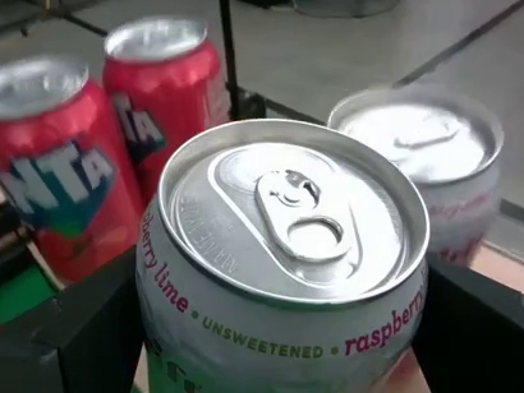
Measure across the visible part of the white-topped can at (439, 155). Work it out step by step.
True span ≈ 5.9 cm
Opposite edges: (385, 88), (492, 220)
Span in the image = √((492 − 385)² + (220 − 88)²) = 170 px
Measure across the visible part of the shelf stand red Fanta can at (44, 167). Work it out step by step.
True span ≈ 6.0 cm
Opposite edges: (6, 193), (116, 121)
Span in the image = √((116 − 6)² + (193 − 121)²) = 131 px
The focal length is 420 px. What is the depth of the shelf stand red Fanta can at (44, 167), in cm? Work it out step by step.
Depth = focal length × true span / span in the image = 420 × 6.0 / 131 = 19.2 cm
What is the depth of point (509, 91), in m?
1.978
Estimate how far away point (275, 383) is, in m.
0.072
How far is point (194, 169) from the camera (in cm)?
8.8
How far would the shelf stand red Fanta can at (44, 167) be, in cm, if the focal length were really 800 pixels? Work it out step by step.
Depth = focal length × true span / span in the image = 800 × 6.0 / 131 = 36.6 cm
